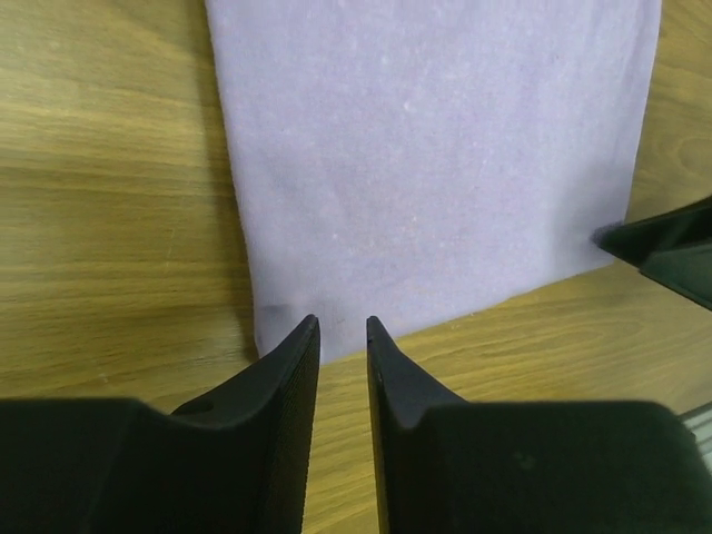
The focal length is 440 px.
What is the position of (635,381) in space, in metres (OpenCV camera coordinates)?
(0.250, 0.098, 0.389)

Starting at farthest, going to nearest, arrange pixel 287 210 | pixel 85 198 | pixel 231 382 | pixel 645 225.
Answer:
pixel 645 225
pixel 287 210
pixel 85 198
pixel 231 382

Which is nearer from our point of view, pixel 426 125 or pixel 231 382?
pixel 231 382

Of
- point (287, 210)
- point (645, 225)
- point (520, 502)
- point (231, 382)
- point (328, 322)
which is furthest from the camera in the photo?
point (645, 225)

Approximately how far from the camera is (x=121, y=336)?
0.15 meters

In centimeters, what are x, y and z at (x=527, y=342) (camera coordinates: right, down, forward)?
(11.0, 4.5, 28.2)

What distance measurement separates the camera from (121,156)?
0.450ft

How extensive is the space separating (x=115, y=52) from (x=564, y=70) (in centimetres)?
21.0

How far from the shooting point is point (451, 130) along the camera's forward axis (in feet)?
0.64

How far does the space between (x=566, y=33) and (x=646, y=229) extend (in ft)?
0.41

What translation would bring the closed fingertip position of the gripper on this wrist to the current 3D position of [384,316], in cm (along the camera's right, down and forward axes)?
(1.8, 0.2, 5.1)

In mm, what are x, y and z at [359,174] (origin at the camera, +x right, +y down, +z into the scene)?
(0, -40, 176)

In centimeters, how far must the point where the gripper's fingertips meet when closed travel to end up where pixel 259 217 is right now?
5.0

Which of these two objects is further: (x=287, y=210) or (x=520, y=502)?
(x=287, y=210)

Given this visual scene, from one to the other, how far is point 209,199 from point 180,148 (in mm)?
19

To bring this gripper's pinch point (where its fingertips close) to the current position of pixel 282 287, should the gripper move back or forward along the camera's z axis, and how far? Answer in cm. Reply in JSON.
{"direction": "forward", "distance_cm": 1.9}

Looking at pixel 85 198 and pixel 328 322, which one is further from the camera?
pixel 328 322

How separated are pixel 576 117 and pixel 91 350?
0.26 meters

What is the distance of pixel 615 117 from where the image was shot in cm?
25.3

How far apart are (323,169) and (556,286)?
0.19 meters

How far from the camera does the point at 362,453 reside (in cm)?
22.6

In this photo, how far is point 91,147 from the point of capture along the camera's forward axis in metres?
0.13

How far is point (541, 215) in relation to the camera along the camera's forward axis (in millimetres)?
244

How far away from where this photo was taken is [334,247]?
0.18 metres

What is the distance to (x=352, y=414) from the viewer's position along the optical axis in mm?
216

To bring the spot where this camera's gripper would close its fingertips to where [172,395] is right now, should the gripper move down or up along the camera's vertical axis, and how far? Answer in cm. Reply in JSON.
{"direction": "down", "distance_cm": 2.8}

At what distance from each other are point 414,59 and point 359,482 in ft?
0.68
